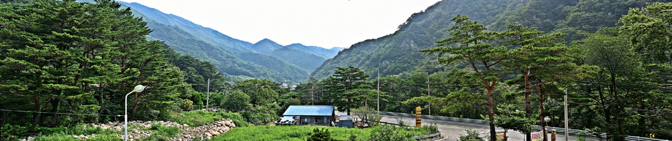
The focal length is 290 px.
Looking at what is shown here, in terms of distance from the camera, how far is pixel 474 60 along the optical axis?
1614 cm

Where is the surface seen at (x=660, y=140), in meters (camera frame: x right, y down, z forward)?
(20.10, 4.36, 17.66)

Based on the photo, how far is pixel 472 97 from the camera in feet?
54.3

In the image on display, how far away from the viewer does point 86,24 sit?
1672 cm

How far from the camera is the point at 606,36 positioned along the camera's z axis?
17.5 m

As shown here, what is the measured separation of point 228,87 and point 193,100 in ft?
87.1

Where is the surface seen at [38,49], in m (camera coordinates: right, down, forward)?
(-14.66, -1.03, 14.05)

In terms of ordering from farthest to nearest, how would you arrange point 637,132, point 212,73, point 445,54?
point 445,54 > point 212,73 > point 637,132

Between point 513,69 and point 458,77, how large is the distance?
296cm

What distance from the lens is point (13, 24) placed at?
46.8ft

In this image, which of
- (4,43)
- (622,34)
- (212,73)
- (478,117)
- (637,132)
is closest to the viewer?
(4,43)

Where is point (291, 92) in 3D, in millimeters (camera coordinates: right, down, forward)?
(-7529, 3742, 48406)

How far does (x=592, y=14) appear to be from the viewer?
206ft

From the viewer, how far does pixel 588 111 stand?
76.8 feet

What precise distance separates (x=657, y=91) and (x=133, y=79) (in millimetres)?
36835

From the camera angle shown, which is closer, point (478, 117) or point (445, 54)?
point (478, 117)

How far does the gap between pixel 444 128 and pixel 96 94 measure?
29.8 metres

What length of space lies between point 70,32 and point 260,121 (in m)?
18.8

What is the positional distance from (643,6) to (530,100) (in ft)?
181

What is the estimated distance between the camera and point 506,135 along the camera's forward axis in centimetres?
2409

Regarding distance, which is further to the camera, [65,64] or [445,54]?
[445,54]

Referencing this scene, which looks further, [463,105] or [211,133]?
[211,133]

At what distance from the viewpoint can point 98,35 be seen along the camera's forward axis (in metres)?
18.1
